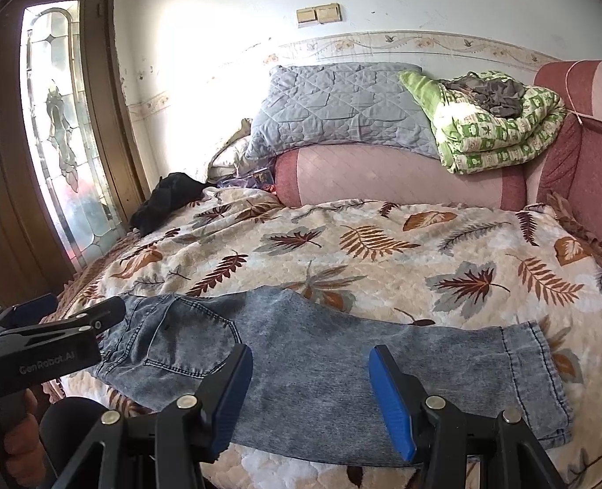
the surface at (518, 402) distance from lens	0.178m
the surface at (471, 176) distance from lens	0.640m
the surface at (173, 195) distance from lens	0.907m
the surface at (479, 104) distance from lens	0.561m
the surface at (163, 116) distance from lens	1.177m
the surface at (309, 296) distance from lens	0.432m
